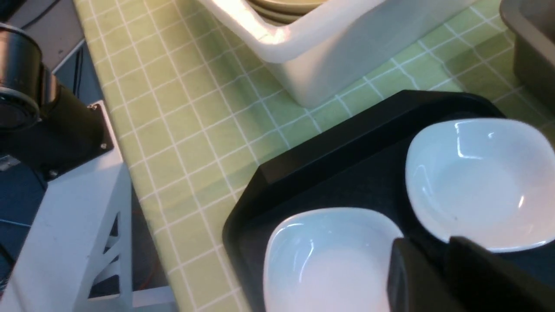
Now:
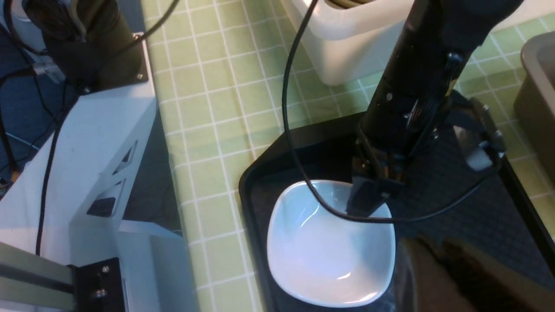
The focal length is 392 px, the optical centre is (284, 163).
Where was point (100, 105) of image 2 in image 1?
[72, 185]
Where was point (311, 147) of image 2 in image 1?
[292, 176]
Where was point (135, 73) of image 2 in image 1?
[99, 144]
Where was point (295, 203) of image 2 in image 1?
[288, 244]
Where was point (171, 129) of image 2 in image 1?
[144, 193]
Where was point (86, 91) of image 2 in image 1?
[54, 174]
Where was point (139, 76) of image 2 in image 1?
[103, 146]
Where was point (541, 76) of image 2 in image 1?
[530, 30]
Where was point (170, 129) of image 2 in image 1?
[143, 194]
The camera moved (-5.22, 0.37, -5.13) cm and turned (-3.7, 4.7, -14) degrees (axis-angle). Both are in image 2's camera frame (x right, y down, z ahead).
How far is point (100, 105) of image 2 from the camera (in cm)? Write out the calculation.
In image 1: (72, 185)
Lens distortion: small
With the camera's turn undone = (72, 185) rotated by (3.7, -4.7, 14) degrees = (32, 102)
Disparity in x = 32 − 100 = -68 px
Pixels from centre = 32 − 284 = -252 px
Depth = (focal length × move right − pixels from centre × move ahead) / disparity = (392 × (-5.22) − (-252) × (-5.13)) / (-68) = (-2046.24 − 1292.76) / (-68) = -3339 / (-68) = 49.1 cm
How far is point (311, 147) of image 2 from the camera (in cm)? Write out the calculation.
In image 1: (292, 176)
Lens distortion: small
With the camera's turn undone = (292, 176) rotated by (3.7, -4.7, 14) degrees = (260, 149)
Disparity in x = 260 − 311 = -51 px
Pixels from centre = 260 − 284 = -24 px
Depth = (focal length × move right − pixels from centre × move ahead) / disparity = (392 × (-5.22) − (-24) × (-5.13)) / (-51) = (-2046.24 − 123.12) / (-51) = -2169.36 / (-51) = 42.5 cm
